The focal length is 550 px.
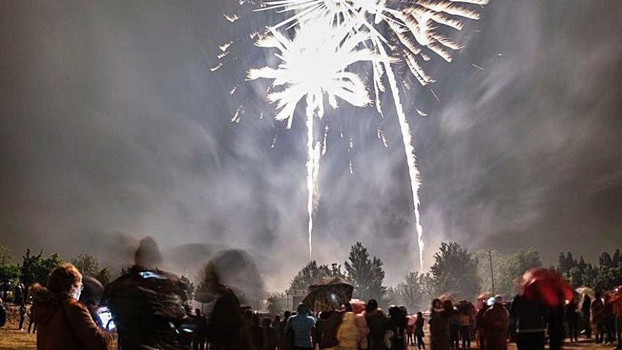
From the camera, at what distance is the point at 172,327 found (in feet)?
15.5

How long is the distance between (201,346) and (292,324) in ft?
5.20

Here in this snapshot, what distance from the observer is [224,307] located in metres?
5.73

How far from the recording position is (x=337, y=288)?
64.8ft

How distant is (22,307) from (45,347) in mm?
19106

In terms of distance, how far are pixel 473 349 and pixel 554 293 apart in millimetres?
8772

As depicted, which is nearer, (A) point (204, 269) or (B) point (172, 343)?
(B) point (172, 343)

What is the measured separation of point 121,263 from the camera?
285 inches

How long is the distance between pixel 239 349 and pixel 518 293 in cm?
360

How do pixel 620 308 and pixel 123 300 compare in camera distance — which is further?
pixel 620 308

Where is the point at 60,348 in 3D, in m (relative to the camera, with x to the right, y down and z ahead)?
(-1.56, 1.08, 3.43)

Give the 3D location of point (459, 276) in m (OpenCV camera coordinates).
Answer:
(15.97, 10.85, 59.09)

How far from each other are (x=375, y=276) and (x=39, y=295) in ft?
205

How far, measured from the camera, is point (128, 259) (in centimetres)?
561

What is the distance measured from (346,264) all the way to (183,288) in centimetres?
6121

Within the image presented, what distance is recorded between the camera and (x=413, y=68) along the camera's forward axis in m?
17.9

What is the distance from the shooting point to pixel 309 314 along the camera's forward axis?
27.2 ft

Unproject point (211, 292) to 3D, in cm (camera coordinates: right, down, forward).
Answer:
(-105, 124, 583)

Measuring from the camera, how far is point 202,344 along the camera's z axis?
8523 millimetres

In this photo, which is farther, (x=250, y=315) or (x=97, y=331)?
(x=250, y=315)

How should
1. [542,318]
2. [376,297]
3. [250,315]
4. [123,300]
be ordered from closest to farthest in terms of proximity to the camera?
[123,300] < [542,318] < [250,315] < [376,297]

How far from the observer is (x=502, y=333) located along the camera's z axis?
27.7ft

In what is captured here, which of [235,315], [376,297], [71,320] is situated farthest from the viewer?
[376,297]
